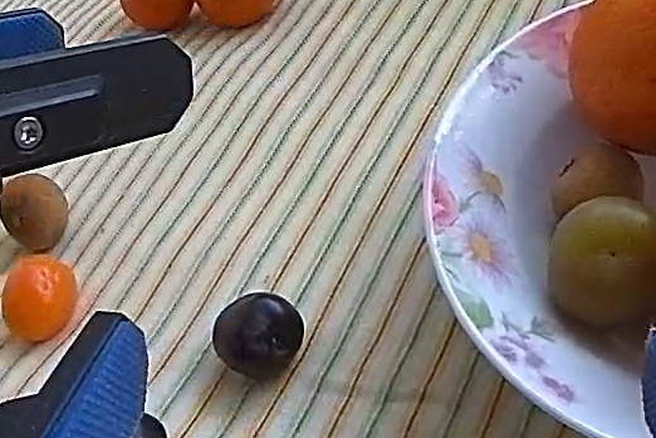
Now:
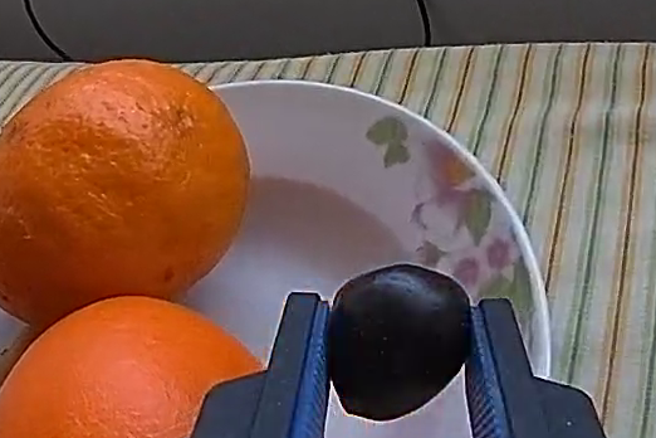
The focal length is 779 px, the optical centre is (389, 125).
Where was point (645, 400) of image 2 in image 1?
out of view
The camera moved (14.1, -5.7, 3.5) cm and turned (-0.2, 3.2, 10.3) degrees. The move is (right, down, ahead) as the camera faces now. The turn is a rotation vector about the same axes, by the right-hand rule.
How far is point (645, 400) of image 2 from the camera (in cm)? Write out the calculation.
Match in image 1: out of view, so can't triangulate
Depth by eye: about 16.0 cm
